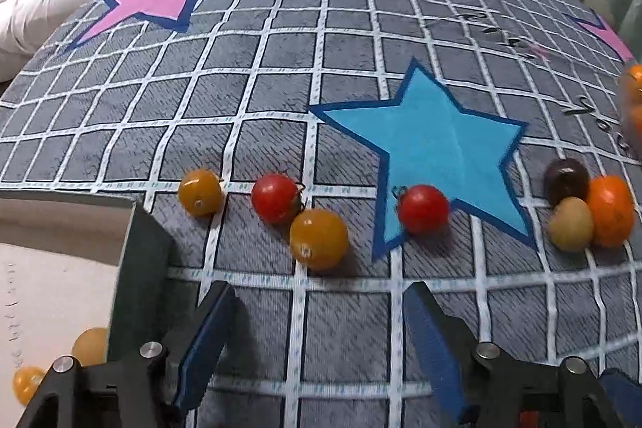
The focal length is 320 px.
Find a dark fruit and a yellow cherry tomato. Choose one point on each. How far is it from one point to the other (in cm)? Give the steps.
Dark fruit: at (567, 177), depth ≈ 12.8 cm
Yellow cherry tomato: at (200, 193), depth ≈ 13.0 cm
Difference across the image ≈ 17.8 cm
Depth difference = 13.0 − 12.8 = 0.2 cm
Total distance = √(difference across the image² + depth difference²) = √(17.8² + 0.2²) = 17.8 cm
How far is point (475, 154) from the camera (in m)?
0.157
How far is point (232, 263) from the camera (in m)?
0.128
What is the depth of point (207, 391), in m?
0.103
